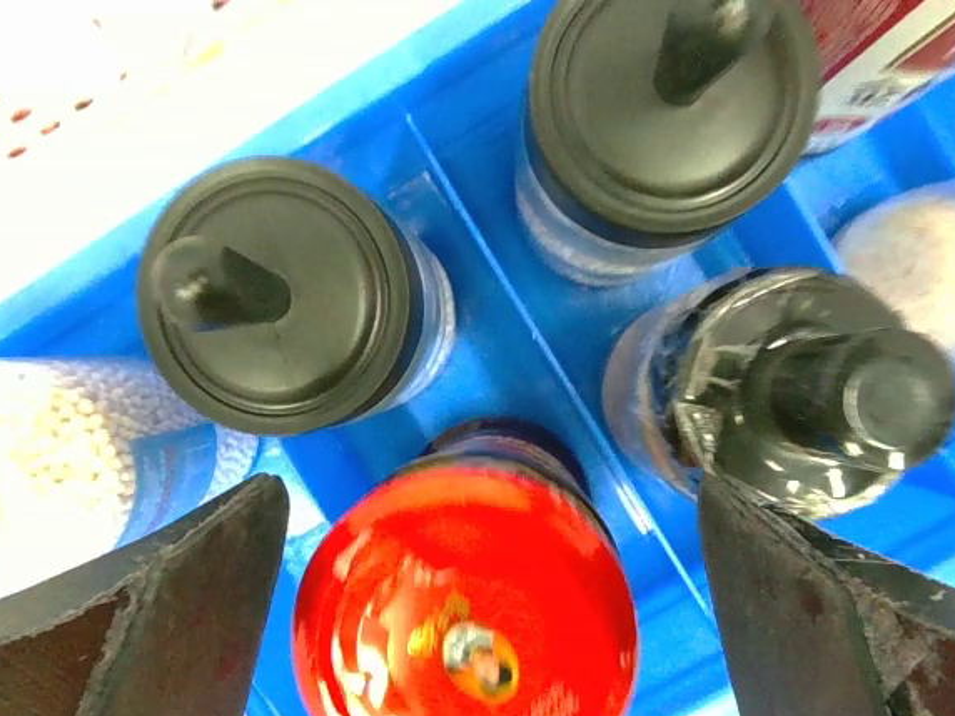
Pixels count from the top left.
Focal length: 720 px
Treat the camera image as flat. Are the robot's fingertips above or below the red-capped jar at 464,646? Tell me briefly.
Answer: The robot's fingertips appear above the red-capped jar at 464,646 in the camera image.
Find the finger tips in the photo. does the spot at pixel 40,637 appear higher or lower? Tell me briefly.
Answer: The spot at pixel 40,637 is lower in the photo.
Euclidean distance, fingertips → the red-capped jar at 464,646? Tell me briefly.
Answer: Approximately 3.1 centimeters.
